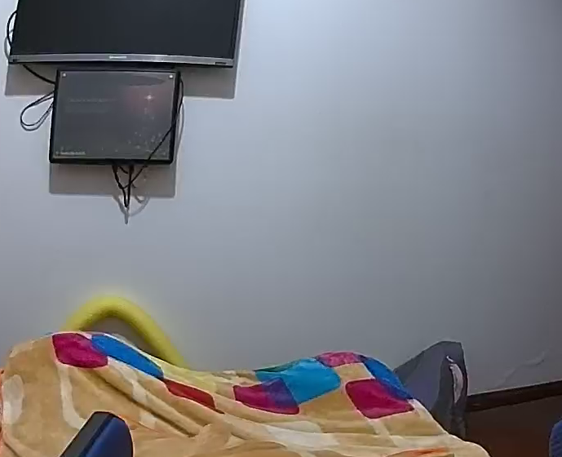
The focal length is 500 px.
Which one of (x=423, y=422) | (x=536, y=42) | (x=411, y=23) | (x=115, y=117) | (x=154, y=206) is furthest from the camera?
(x=536, y=42)

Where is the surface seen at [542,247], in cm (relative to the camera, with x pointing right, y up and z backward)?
(111.7, -6.7, -195.4)

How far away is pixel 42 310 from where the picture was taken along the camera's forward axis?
59.88 inches

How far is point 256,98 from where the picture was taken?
1613 millimetres

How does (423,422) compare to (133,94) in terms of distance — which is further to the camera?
(133,94)

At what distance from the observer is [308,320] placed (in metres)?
1.738

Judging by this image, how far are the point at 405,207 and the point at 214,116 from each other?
2.459 feet

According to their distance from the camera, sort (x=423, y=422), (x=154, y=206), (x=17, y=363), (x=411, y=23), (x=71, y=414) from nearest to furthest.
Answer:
1. (x=71, y=414)
2. (x=17, y=363)
3. (x=423, y=422)
4. (x=154, y=206)
5. (x=411, y=23)

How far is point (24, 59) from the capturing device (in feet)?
4.465

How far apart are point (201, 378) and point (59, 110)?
37.01 inches

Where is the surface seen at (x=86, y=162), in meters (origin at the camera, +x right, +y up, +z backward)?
(-0.607, 0.210, -1.471)

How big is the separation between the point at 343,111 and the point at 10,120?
1.119 meters

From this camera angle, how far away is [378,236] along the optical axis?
1.764m

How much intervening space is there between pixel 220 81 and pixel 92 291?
793 mm

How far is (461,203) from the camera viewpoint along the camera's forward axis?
1829 mm

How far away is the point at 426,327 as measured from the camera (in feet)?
6.090

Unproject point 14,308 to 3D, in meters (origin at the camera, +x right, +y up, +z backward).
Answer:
(-0.900, -0.245, -1.497)

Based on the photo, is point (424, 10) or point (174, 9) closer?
point (174, 9)

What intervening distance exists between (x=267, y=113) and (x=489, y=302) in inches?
45.84

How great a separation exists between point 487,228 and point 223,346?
111.1 cm

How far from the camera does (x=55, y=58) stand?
138.0cm

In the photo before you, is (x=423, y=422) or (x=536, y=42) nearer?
(x=423, y=422)

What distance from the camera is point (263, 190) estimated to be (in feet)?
5.418
